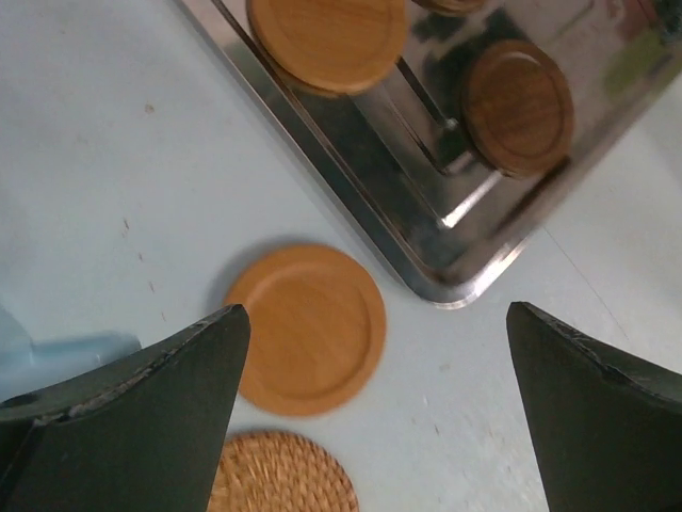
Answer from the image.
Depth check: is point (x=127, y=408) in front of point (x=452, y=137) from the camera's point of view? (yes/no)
Yes
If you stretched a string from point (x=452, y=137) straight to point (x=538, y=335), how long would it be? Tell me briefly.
approx 19 centimetres
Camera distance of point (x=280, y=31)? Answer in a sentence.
The depth is 24 centimetres.
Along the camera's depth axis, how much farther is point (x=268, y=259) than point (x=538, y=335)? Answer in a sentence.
My estimate is 12 centimetres.
